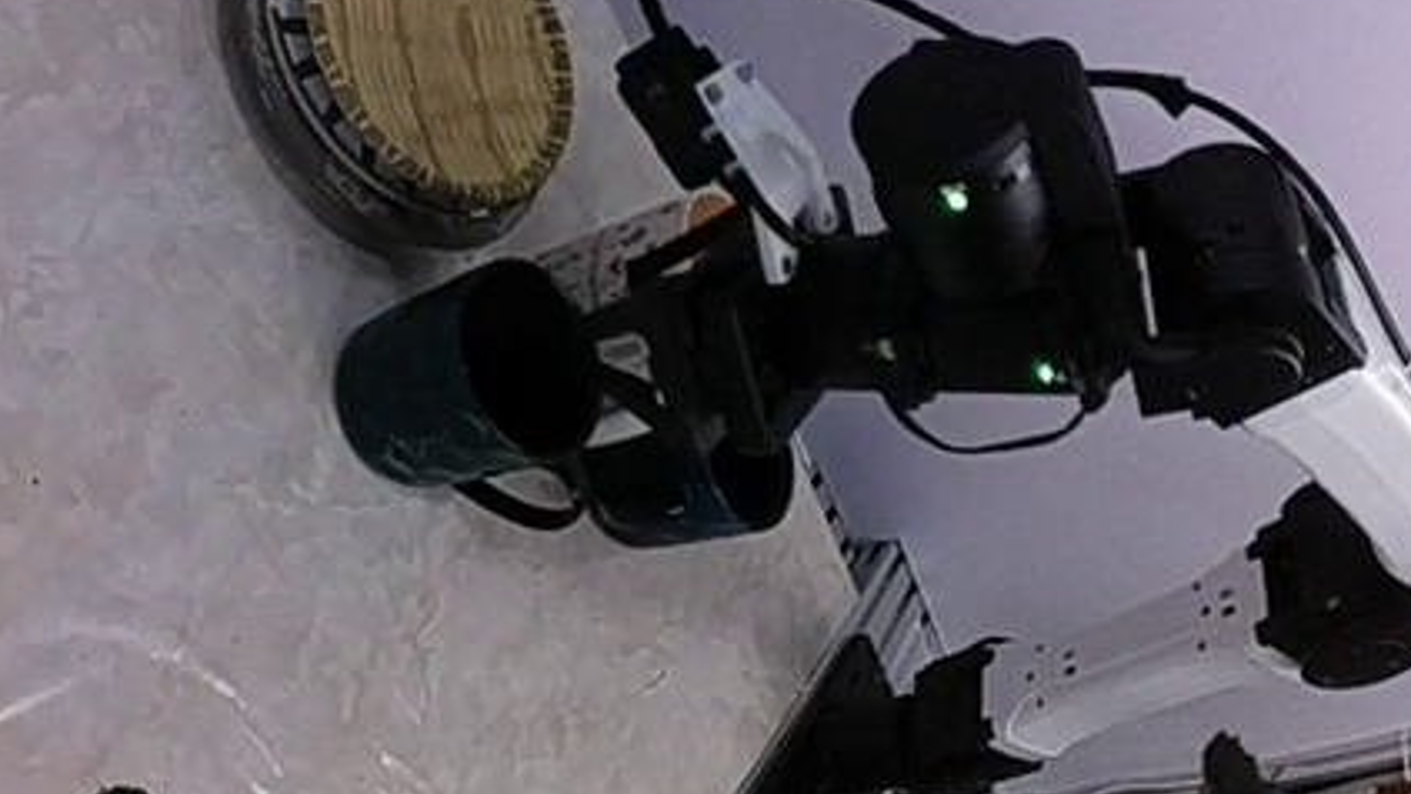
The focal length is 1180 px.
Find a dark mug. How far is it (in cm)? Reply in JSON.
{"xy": [468, 385], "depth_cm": 45.9}
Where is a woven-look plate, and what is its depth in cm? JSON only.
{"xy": [395, 45], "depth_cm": 55.9}
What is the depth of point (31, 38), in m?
0.421
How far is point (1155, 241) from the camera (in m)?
0.343
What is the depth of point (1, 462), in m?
0.365
